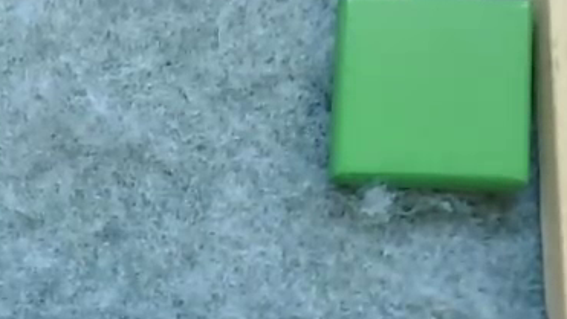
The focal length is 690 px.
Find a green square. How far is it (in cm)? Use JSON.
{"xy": [431, 90], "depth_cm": 12.4}
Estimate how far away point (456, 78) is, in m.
0.12
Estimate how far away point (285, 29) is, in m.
0.14
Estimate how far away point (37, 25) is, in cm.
13.9
